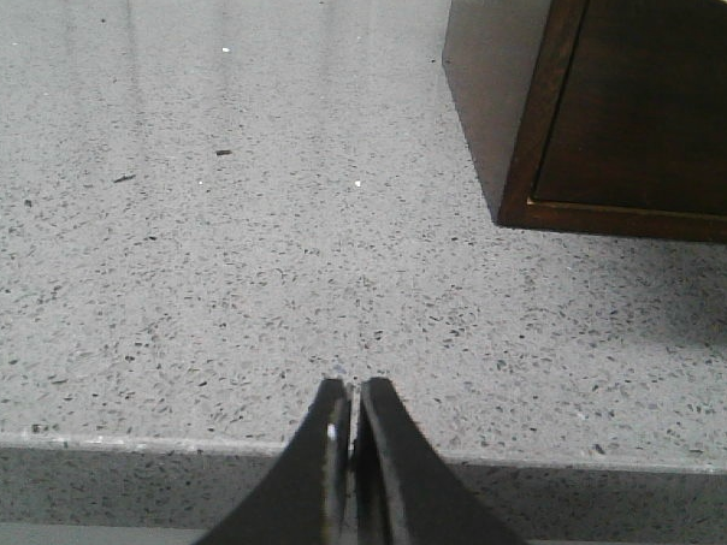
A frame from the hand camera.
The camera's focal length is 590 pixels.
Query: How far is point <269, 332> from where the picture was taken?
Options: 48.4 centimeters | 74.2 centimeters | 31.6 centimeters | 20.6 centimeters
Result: 20.6 centimeters
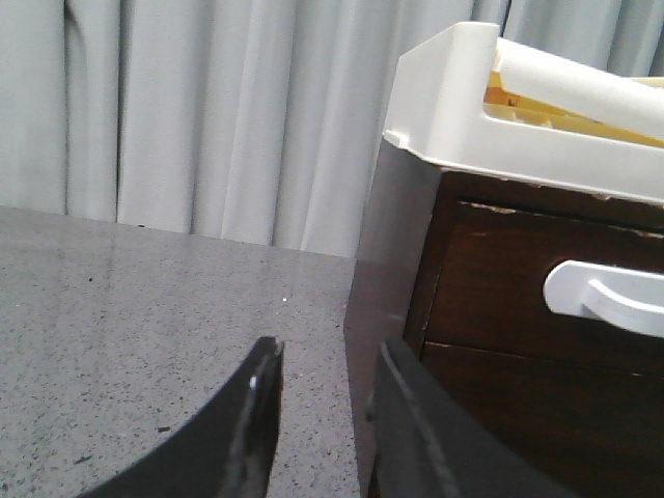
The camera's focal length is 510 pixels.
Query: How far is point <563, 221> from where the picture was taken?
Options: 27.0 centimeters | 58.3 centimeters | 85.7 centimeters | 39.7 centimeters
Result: 27.0 centimeters
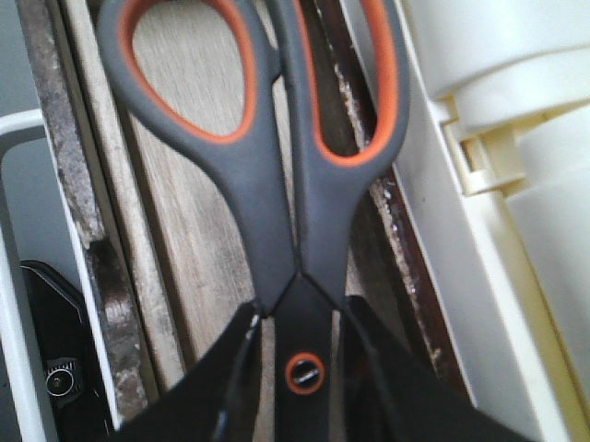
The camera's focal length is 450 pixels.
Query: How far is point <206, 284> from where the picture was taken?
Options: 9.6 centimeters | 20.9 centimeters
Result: 20.9 centimeters
